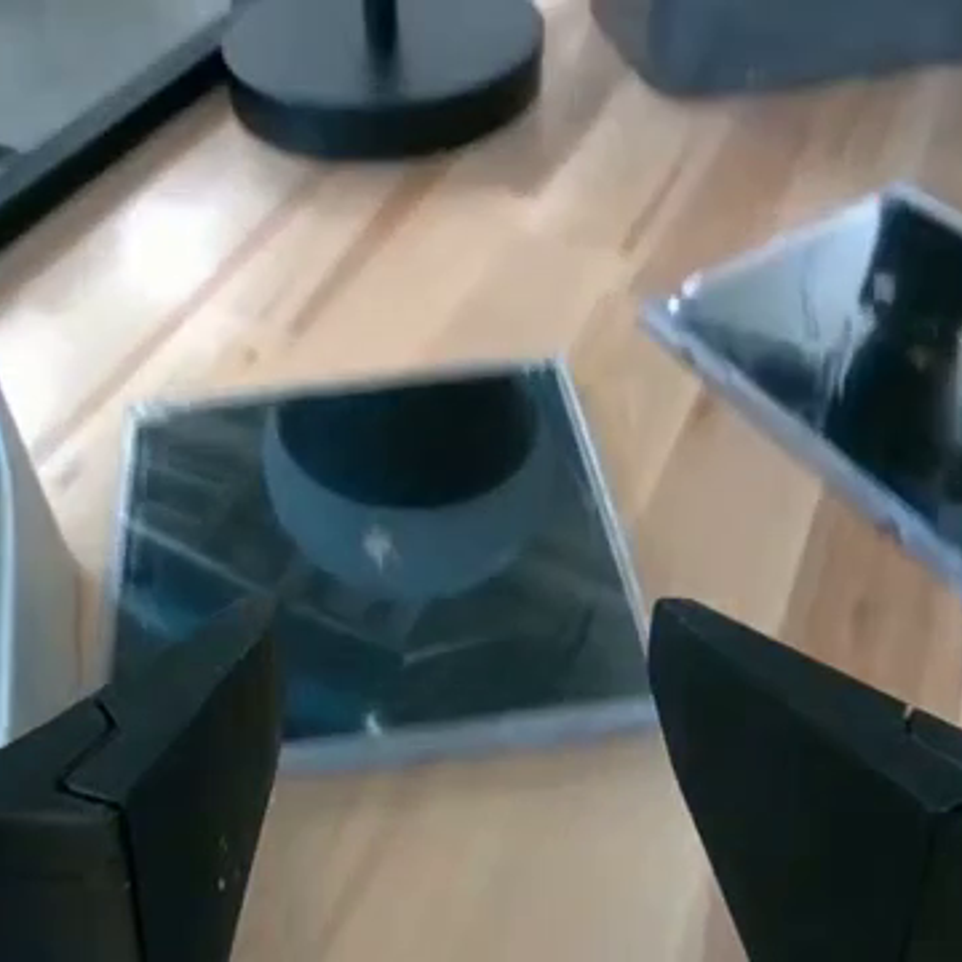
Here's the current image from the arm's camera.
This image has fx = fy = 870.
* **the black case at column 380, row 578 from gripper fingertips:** 0.15 metres
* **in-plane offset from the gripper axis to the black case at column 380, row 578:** left 0.02 metres, down 0.06 metres
